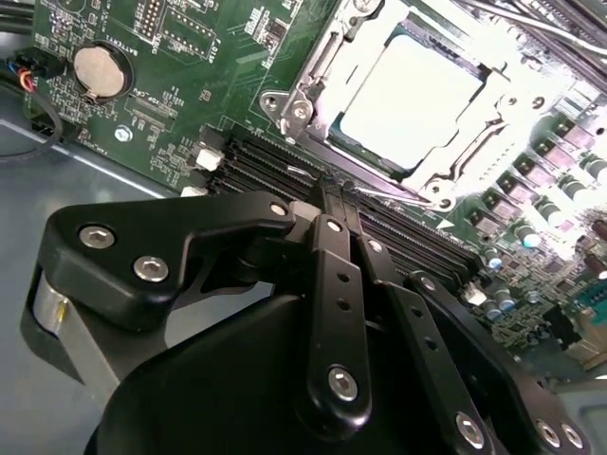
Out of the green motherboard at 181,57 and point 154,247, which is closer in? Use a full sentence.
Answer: In the depth comparison of the green motherboard at 181,57 and point 154,247, the closer one is point 154,247.
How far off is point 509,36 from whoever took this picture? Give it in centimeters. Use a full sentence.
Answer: From the viewpoint of this photo, point 509,36 is 13.8 cm away.
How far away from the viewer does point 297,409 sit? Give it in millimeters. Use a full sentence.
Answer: The estimated depth of point 297,409 from the camera is 62 mm.
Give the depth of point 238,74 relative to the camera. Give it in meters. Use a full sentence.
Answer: Seen from the camera, point 238,74 lies at a depth of 0.153 m.
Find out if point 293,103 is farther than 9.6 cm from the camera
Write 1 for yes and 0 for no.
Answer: 1
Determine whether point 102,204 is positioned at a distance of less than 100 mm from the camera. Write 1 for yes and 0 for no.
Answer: 1
